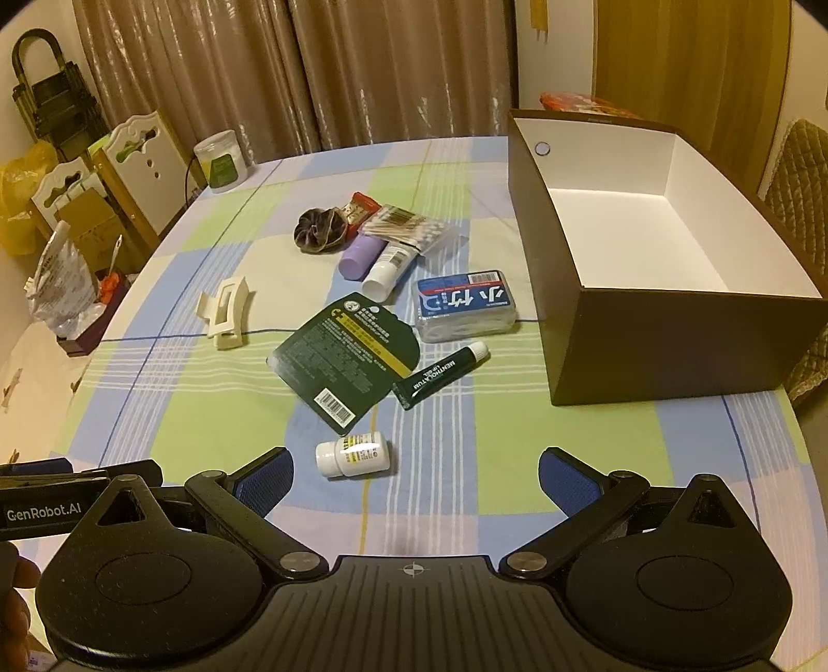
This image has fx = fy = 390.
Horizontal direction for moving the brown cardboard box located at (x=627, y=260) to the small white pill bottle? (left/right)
left
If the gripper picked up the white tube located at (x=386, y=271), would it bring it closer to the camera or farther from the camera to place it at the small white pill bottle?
closer
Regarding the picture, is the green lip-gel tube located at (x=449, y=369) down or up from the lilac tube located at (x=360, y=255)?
down
